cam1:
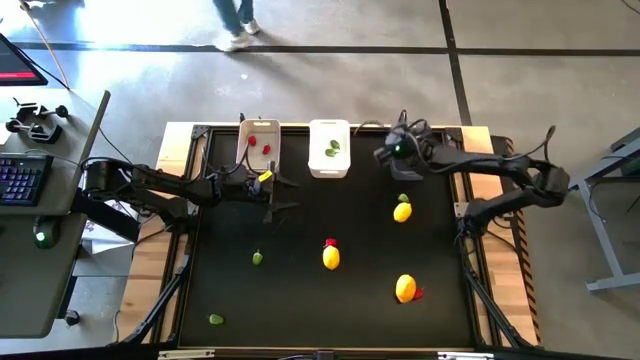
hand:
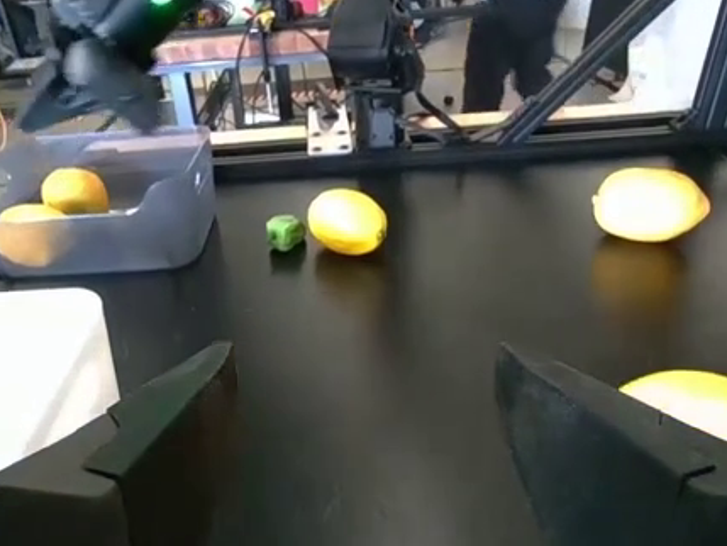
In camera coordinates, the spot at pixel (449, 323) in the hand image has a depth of 14.7 in.
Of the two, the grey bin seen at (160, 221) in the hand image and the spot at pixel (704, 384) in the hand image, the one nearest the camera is the spot at pixel (704, 384) in the hand image.
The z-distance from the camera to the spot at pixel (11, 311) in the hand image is 10.6 in.
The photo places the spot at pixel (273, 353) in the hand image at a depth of 13.8 in.
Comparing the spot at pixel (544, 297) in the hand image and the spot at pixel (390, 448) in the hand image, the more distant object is the spot at pixel (544, 297) in the hand image.
